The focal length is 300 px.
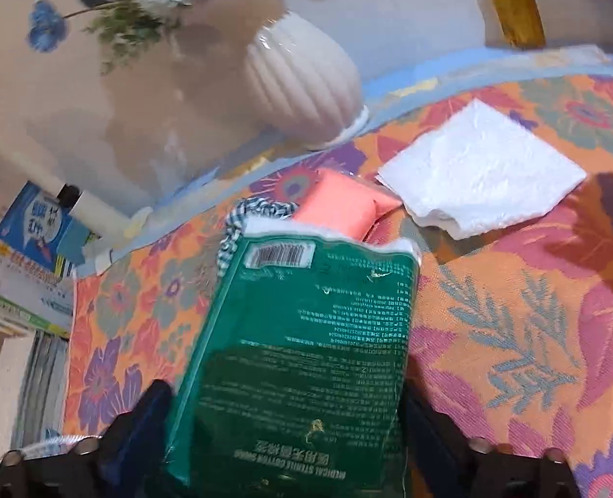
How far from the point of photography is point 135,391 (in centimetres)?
20.1

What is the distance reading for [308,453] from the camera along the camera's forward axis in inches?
3.02

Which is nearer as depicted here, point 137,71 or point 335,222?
point 335,222

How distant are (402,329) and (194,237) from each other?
22.7 cm

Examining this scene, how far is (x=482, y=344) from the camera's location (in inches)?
4.25

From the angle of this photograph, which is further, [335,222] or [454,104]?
[454,104]

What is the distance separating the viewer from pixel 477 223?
12.6 cm

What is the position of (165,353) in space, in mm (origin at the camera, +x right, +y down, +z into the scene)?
(-112, 80, 207)

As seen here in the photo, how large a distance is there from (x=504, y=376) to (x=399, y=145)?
164 millimetres

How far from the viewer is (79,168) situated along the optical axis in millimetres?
362

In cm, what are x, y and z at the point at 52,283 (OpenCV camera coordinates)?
(-38.4, 3.4, 33.4)

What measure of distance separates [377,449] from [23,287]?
490mm

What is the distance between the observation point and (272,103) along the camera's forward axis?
0.216 m

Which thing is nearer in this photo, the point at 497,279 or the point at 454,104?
the point at 497,279

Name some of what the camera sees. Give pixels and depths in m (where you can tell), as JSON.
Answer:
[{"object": "white ribbed vase", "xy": [301, 81], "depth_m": 0.199}, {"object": "white tissue", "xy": [480, 184], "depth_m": 0.143}, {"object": "pink sponge", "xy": [345, 200], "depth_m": 0.163}, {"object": "green cotton packet", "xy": [304, 365], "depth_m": 0.097}, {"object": "amber bottle", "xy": [511, 5]}]

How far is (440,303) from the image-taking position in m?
0.129

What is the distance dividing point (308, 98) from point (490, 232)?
15.6 centimetres

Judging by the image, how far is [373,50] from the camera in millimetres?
281
